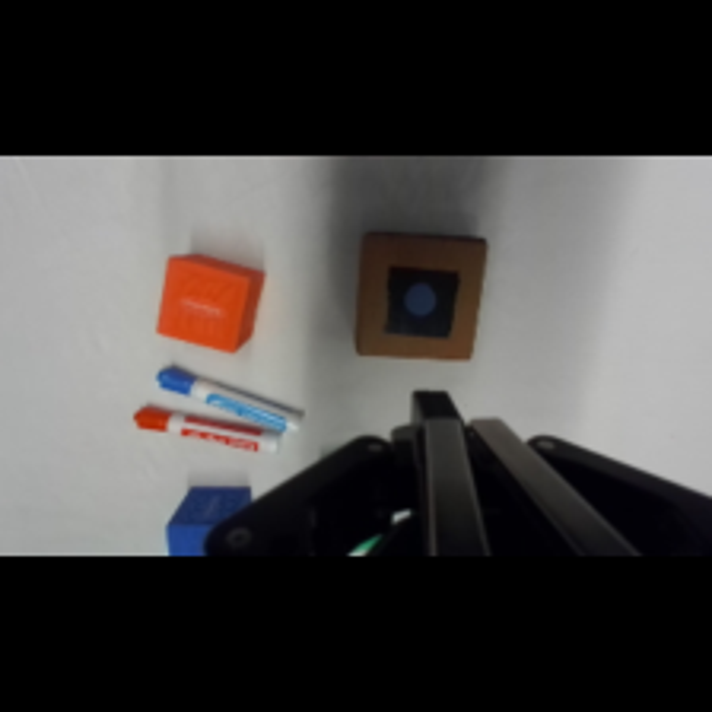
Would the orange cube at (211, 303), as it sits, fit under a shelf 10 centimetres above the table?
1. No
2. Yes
2. Yes

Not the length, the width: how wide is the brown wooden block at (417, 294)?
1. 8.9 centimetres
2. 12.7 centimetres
1. 8.9 centimetres

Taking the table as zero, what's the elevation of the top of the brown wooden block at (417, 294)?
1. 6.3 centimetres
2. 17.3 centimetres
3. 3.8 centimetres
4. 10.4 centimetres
3. 3.8 centimetres

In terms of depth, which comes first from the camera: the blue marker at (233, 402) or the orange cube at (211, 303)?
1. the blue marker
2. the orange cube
2. the orange cube

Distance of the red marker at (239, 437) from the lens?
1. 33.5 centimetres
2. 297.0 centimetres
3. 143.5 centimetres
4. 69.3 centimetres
1. 33.5 centimetres

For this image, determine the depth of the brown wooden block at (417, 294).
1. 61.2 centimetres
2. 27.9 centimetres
2. 27.9 centimetres

